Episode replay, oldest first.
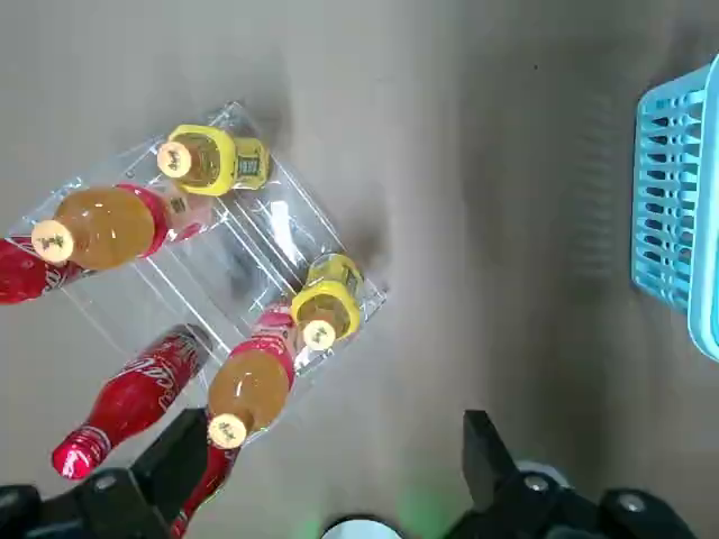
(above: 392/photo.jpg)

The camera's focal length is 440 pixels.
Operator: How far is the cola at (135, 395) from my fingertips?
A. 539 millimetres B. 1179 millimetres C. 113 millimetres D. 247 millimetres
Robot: D
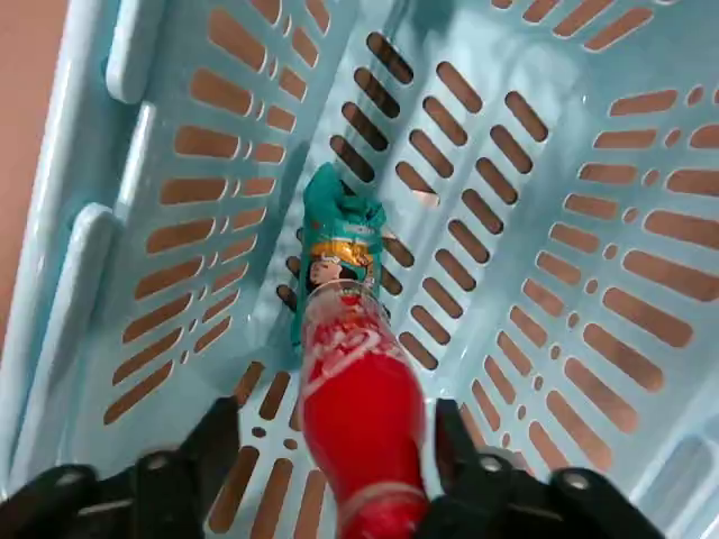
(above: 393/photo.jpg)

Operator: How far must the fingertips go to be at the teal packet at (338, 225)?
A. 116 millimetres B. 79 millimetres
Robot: A
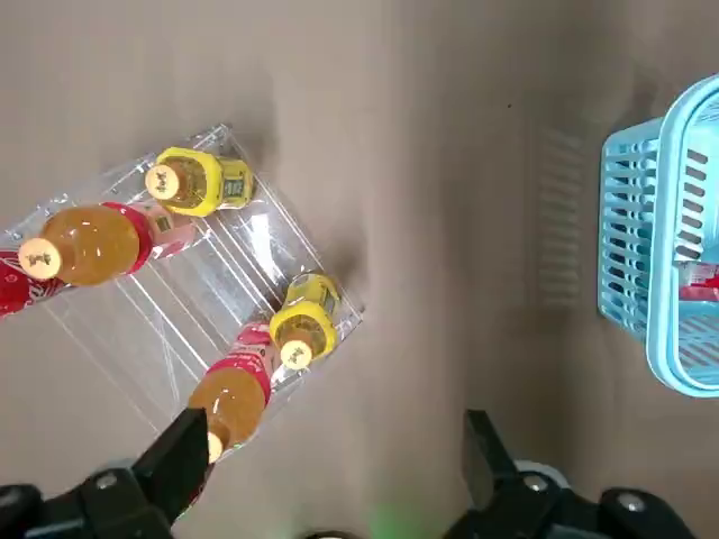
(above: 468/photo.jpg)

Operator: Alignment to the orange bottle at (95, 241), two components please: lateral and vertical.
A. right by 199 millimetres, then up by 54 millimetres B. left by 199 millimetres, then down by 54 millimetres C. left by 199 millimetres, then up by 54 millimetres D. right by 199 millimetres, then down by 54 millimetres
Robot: C
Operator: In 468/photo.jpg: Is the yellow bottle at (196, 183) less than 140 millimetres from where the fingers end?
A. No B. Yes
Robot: A
